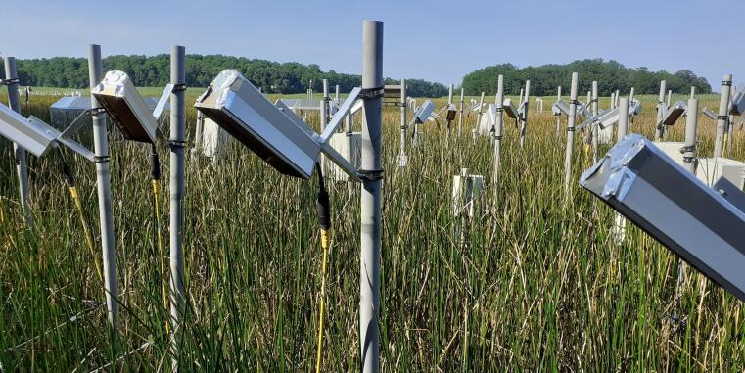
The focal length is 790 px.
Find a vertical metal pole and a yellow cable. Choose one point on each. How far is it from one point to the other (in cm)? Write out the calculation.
Vertical metal pole: at (103, 191), depth ≈ 289.3 cm
Yellow cable: at (160, 248), depth ≈ 289.8 cm
Offset in the image plane ≈ 29.3 cm
Depth offset = 289.8 - 289.3 = 0.5 cm
Total distance = √(offset in the image plane² + depth offset²) = √(29.3² + 0.5²) = 29.3 cm
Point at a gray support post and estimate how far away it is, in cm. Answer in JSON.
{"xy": [178, 195], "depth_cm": 282.6}
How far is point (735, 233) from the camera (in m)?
1.493
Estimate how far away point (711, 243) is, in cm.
150.0
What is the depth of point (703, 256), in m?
1.507
